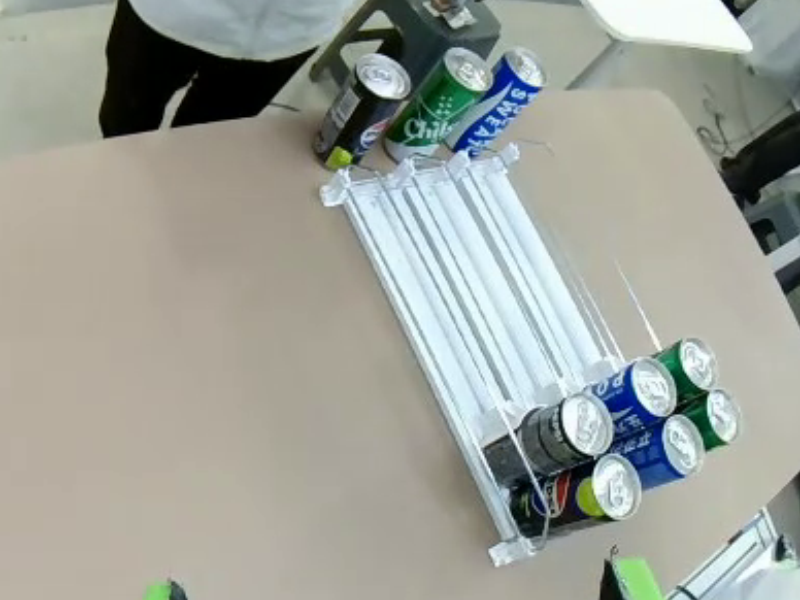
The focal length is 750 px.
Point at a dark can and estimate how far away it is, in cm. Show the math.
Position in the image: (561, 434)
Endpoints: (536, 408), (560, 470)
Apparent span = √((560 − 536)² + (470 − 408)²) = 66 px
Real span ≈ 5.3 cm
Depth = focal length × real span ÷ apparent span = 750 × 5.3 ÷ 66 = 60.2 cm
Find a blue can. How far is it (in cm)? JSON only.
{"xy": [516, 77], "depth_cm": 68.1}
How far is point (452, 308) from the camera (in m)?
0.693
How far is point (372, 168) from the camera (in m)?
0.715
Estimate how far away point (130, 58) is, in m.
0.987
